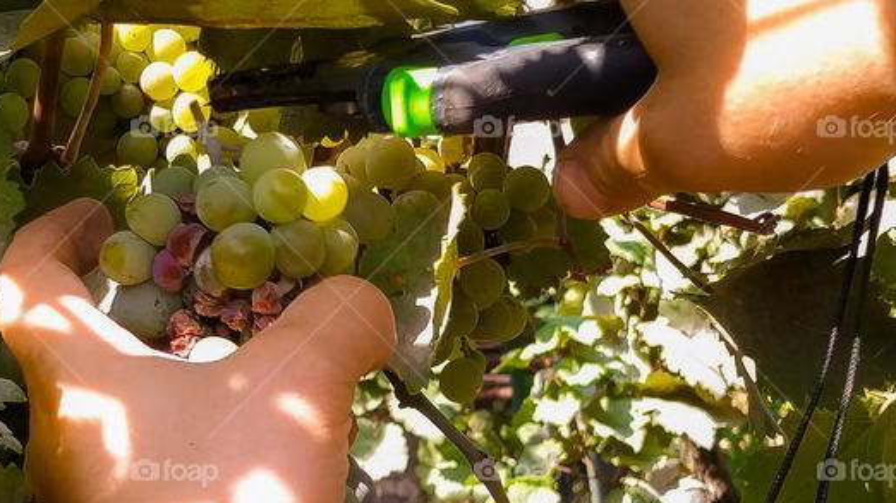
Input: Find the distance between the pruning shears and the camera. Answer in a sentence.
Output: It's roughly 53.3 centimetres from the lens.
